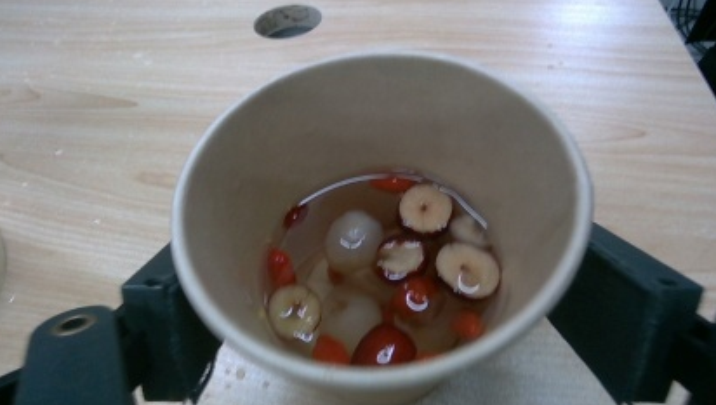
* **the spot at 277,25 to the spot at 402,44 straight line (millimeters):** 97
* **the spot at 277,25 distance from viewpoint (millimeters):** 275
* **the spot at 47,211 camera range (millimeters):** 177
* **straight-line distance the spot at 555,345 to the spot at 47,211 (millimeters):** 224
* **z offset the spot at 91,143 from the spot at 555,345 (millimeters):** 80
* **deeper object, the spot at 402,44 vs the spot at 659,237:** spot at 402,44
